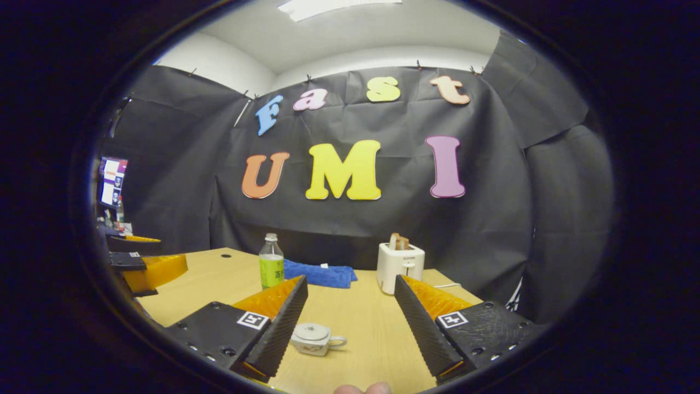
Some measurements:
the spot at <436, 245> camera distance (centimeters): 64.6
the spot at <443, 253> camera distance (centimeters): 64.0
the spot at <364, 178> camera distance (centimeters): 74.4
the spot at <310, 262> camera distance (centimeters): 74.4
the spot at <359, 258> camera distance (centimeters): 70.3
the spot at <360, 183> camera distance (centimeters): 74.5
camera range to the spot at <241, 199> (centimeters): 88.5
